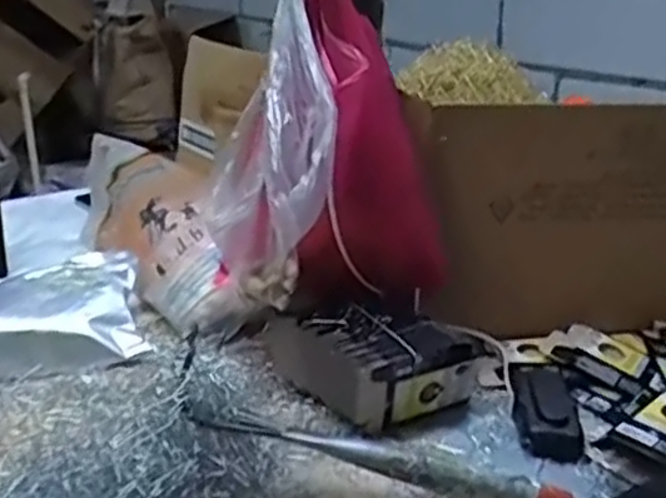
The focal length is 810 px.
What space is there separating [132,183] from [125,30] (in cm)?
191.8

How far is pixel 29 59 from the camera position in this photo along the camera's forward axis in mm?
2453

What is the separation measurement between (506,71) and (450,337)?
1.792ft

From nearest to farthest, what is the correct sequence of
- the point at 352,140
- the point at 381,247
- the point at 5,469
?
1. the point at 5,469
2. the point at 352,140
3. the point at 381,247

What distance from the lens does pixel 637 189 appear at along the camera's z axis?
796mm

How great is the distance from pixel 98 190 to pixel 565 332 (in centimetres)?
59.3

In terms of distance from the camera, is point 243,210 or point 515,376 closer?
point 243,210

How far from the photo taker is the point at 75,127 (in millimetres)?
2805

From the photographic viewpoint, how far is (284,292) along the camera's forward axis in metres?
0.710

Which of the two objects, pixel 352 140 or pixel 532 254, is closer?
pixel 352 140

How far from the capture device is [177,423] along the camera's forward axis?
54.2cm

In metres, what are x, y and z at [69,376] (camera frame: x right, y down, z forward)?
(-0.246, 0.119, 0.741)

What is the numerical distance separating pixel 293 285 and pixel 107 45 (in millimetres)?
2224

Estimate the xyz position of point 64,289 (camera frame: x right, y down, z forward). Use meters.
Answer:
(-0.269, 0.041, 0.794)

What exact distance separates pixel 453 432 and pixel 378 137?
0.852 feet

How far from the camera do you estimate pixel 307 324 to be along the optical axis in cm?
71.1

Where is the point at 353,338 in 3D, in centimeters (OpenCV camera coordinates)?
(1.8, 7.8, 70.4)

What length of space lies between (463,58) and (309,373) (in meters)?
0.665

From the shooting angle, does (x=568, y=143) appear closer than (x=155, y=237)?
Yes

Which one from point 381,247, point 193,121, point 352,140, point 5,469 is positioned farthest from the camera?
point 193,121

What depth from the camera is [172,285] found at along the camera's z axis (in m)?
0.842

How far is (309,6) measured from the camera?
679 millimetres

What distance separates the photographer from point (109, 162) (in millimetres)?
989
